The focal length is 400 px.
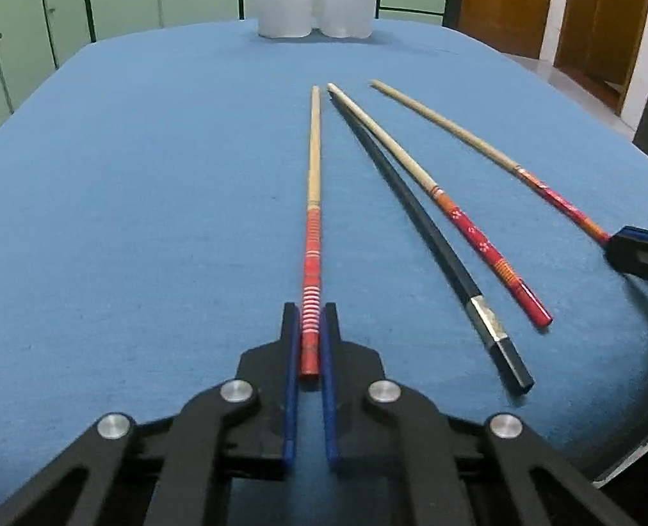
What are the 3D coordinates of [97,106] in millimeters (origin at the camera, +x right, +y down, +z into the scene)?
(-187, -125, 267)

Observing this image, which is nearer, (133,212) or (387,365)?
(387,365)

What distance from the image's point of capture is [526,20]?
220.5cm

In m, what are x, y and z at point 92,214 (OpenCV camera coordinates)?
(-0.117, -0.022, 0.173)

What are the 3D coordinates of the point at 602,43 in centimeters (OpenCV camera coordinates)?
(218.1, -159.6, 210.5)

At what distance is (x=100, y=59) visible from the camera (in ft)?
1.22

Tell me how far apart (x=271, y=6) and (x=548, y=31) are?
9.560ft

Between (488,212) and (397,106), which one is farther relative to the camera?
(397,106)

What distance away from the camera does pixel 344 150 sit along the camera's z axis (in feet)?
0.73

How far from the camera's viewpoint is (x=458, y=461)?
6.8 centimetres

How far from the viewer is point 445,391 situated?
0.12 m

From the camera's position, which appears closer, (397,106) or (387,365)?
(387,365)

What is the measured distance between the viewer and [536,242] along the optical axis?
17.3cm

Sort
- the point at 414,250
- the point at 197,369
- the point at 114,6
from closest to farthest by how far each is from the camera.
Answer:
the point at 197,369 → the point at 414,250 → the point at 114,6

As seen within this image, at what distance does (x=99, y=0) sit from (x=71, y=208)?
7.623 ft

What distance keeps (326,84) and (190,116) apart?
114mm

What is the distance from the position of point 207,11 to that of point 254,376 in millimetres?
2225

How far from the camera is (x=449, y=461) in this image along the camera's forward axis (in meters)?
0.06

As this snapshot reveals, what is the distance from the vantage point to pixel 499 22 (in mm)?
2238

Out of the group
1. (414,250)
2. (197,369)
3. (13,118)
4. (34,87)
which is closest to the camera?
(197,369)

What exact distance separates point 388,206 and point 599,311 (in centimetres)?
11.3

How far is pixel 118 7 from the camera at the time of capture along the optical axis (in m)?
1.65

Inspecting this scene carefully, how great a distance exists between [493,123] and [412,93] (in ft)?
0.23
